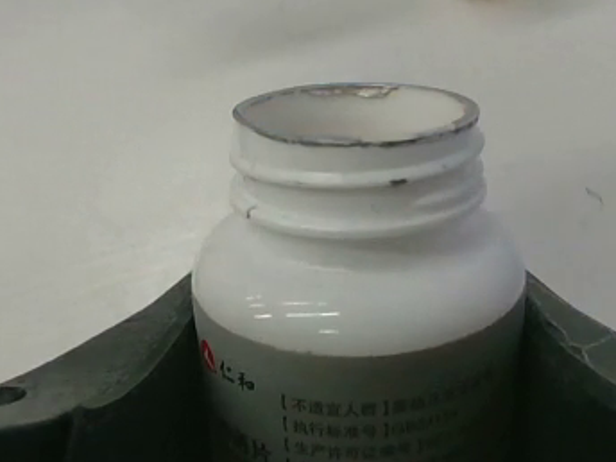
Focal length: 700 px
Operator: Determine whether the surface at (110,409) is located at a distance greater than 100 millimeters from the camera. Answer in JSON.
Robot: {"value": false}
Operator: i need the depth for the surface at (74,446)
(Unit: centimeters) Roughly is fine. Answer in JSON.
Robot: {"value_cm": 7}
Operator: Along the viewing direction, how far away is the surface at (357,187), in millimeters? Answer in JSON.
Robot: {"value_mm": 83}
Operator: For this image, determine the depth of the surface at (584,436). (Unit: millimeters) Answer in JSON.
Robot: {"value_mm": 77}
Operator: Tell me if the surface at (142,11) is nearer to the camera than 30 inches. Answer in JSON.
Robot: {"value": true}
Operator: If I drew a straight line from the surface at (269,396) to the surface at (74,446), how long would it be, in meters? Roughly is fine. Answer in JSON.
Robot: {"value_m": 0.03}
